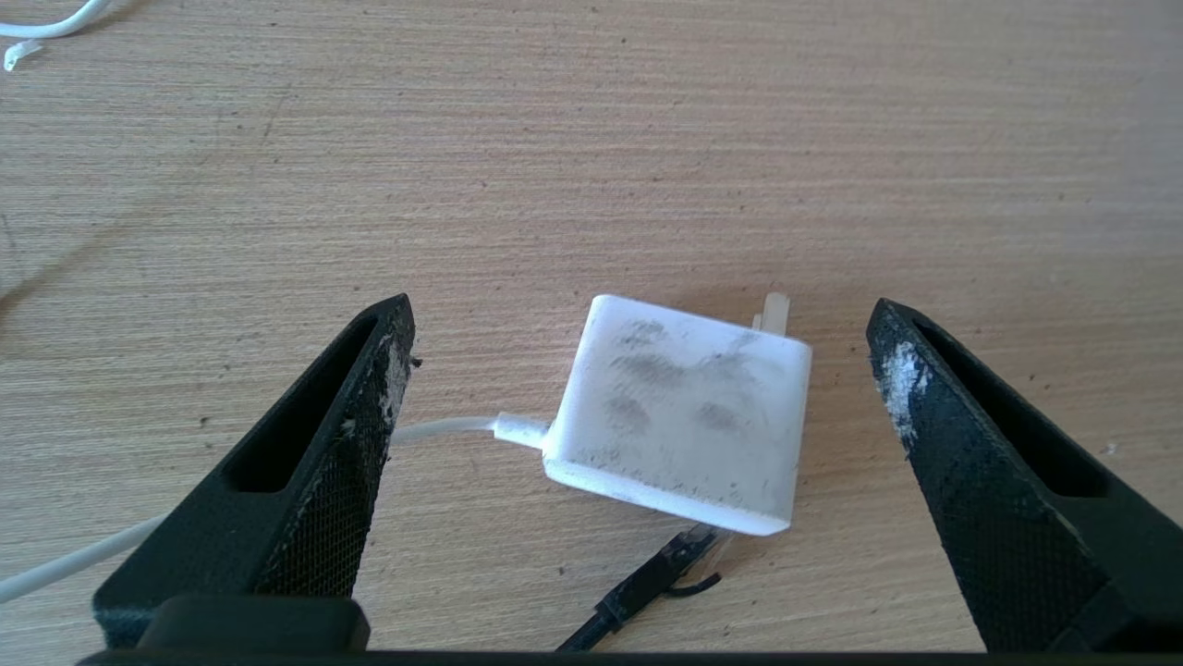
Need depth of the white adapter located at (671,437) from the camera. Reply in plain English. Seen from the camera, the white adapter located at (671,437) lies at a depth of 14.2 centimeters.
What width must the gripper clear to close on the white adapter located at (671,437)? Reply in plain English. A gripper closing on the white adapter located at (671,437) needs an opening of about 5.8 centimeters.
